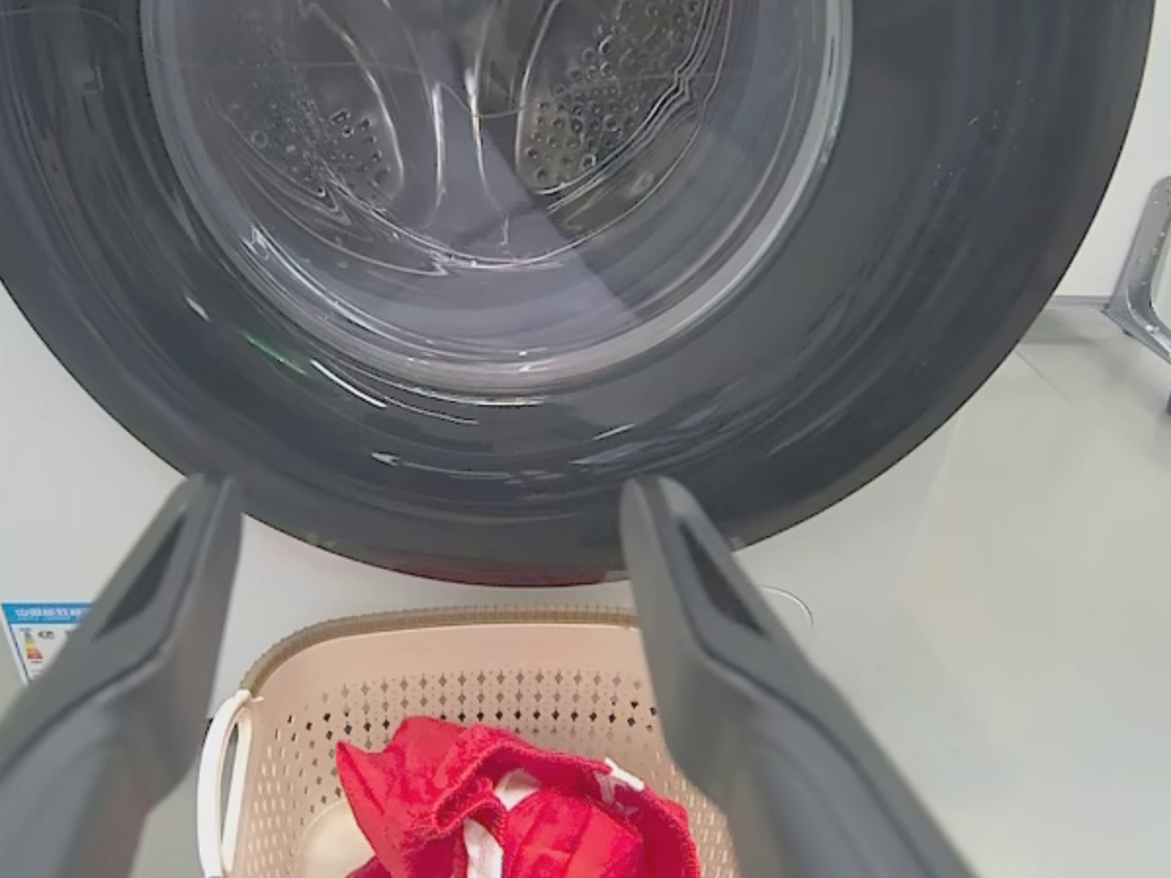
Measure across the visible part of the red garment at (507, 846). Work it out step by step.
Real size ≈ 14.9 cm
Edge pixels: (375, 850), (693, 841)
Apparent size = √((693 - 375)² + (850 - 841)²) = 318 px
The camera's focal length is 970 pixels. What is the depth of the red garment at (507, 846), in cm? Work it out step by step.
Distance = focal length × real size / apparent size = 970 × 14.9 / 318 = 45.4 cm
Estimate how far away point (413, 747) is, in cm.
47.9
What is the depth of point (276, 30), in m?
0.455
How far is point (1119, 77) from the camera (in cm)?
32.0
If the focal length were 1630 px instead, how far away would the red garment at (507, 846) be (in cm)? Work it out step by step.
Distance = focal length × real size / apparent size = 1630 × 14.9 / 318 = 76.4 cm
